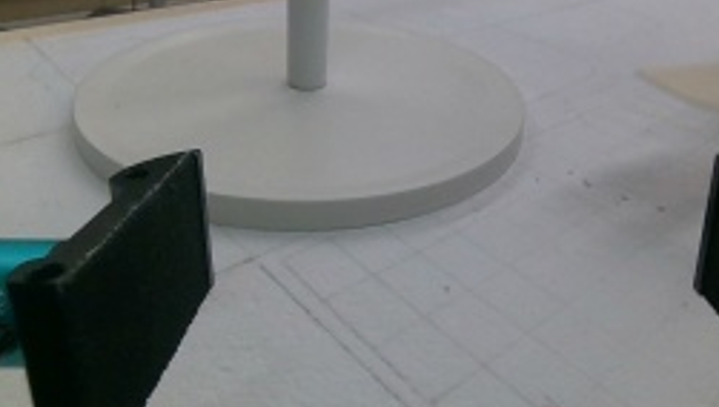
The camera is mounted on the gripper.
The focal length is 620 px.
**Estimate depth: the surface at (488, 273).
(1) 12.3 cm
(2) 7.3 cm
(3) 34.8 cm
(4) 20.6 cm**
4

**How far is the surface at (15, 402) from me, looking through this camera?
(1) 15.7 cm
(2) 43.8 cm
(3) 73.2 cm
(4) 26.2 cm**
1

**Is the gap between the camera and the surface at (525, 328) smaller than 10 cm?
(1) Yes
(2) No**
2

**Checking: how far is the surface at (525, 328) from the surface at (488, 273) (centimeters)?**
2.5 cm

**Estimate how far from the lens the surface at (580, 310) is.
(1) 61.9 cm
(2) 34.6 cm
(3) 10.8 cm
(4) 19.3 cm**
4

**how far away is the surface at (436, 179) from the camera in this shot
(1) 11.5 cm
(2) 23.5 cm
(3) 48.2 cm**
2

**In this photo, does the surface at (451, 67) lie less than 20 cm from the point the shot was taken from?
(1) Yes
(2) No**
2

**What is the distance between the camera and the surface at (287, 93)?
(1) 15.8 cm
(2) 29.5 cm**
2

